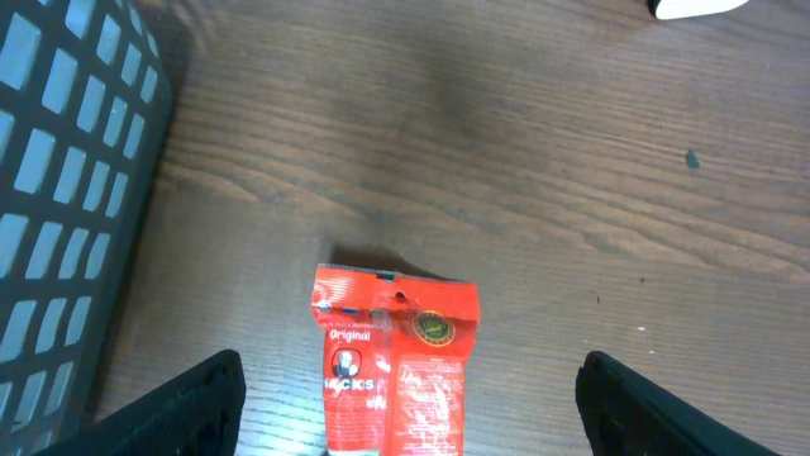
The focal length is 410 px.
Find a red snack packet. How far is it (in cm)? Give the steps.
Location: (398, 321)
Edge pixels: (325, 359), (463, 376)
Size in pixels = √((463 - 325)² + (376 - 359)²) = 139 px
Actual size ≈ 8.5 cm
Depth = focal length × actual size / size in pixels = 410 × 8.5 / 139 = 25.1 cm
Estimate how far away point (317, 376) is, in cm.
27.8
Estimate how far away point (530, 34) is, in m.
0.33
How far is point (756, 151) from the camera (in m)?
0.33
